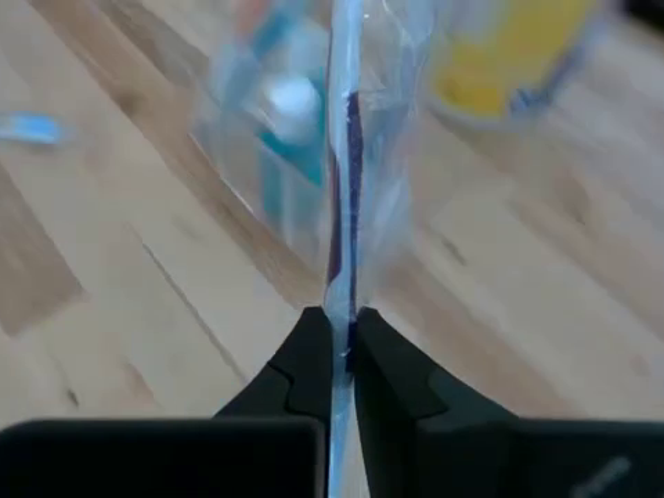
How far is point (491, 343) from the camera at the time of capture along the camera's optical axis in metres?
0.262

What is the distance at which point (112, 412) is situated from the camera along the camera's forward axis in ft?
0.732

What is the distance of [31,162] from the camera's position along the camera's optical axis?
0.288 m

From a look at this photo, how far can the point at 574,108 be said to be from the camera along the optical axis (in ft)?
1.169

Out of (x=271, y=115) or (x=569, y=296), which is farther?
(x=569, y=296)

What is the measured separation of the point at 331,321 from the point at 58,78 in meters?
0.341

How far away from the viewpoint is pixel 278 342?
0.819 feet

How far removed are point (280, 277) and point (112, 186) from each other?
0.423ft

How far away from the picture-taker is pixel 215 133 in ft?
1.011

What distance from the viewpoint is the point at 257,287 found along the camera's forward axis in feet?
0.864

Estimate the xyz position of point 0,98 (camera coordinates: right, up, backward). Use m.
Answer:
(-0.244, 0.111, -0.311)

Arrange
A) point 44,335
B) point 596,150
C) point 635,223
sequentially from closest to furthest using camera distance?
point 44,335
point 635,223
point 596,150

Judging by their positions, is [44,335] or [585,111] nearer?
[44,335]

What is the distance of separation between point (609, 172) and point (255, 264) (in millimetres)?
256

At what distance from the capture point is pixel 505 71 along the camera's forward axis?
284mm

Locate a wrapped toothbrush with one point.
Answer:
(342, 208)

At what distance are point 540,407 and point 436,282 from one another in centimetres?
8.5

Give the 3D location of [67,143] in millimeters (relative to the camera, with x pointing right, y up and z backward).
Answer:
(-184, 74, -298)
